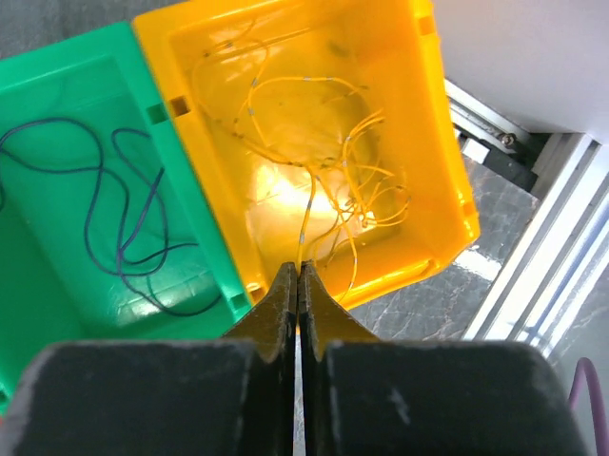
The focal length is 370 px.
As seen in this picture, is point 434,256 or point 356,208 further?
point 356,208

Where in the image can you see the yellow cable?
(312, 184)

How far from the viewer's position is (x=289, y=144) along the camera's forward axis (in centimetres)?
23.3

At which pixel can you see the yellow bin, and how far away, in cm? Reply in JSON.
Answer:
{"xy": [442, 181], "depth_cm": 18.4}

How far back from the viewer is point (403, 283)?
0.759 ft

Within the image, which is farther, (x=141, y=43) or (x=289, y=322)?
(x=141, y=43)

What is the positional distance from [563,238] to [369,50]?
22.8 centimetres

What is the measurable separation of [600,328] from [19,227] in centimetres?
44.9

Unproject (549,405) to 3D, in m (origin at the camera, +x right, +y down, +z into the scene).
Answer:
(0.021, 0.015, 0.031)

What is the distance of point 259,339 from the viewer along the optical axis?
8.0 centimetres

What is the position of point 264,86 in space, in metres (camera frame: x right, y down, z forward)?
(-0.023, -0.085, 0.221)

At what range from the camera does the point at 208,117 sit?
0.719 ft

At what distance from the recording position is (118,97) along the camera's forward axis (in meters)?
0.207

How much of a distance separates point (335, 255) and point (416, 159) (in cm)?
9.0

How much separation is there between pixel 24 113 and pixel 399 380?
0.242m

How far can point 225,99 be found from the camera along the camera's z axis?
8.61 inches

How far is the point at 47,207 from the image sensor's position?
0.699ft

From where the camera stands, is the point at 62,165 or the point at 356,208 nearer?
the point at 62,165

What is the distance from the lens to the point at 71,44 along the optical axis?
136mm
